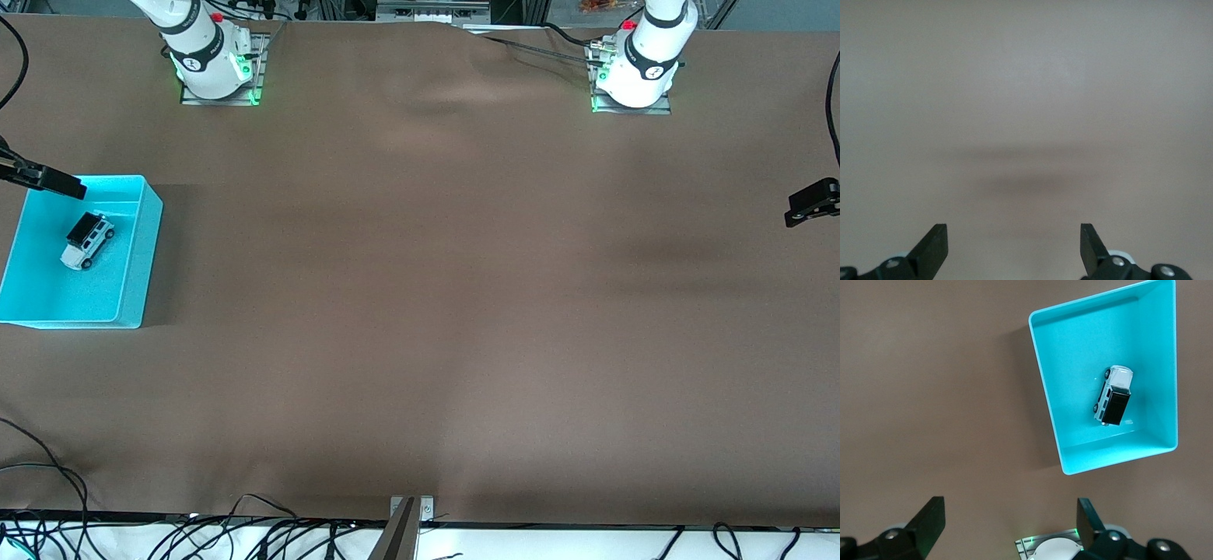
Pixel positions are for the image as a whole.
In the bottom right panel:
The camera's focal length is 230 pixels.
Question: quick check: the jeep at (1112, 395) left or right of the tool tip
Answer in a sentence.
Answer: To reach the jeep at (1112, 395), the hand has to go right.

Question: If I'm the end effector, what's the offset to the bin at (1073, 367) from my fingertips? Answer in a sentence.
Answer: Relative to the gripper's fingertips, the bin at (1073, 367) is positioned 0.115 m right, 0.137 m up and 0.350 m forward.

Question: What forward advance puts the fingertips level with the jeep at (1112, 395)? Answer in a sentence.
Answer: The forward distance from the fingertips along the approach axis to the jeep at (1112, 395) is 0.311 m.

